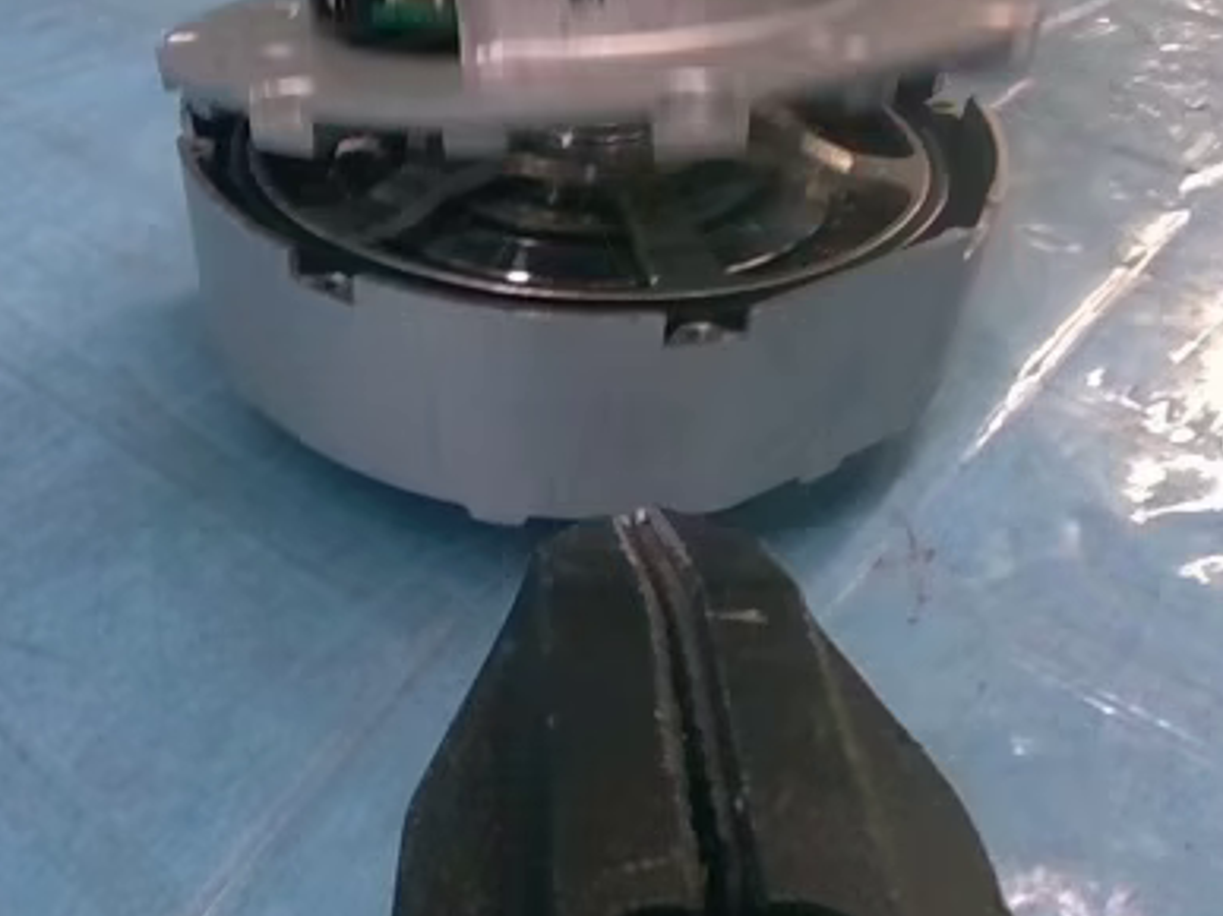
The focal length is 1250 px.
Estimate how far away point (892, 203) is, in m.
0.129
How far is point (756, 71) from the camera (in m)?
0.107
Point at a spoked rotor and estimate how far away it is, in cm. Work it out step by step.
Position in the image: (570, 219)
Opposite edges: (195, 232), (993, 180)
Span in the image = √((993 - 195)² + (232 - 180)²) = 800 px
True span ≈ 8.5 cm
Distance = focal length × true span / span in the image = 1250 × 8.5 / 800 = 13.3 cm
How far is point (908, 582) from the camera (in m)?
0.134
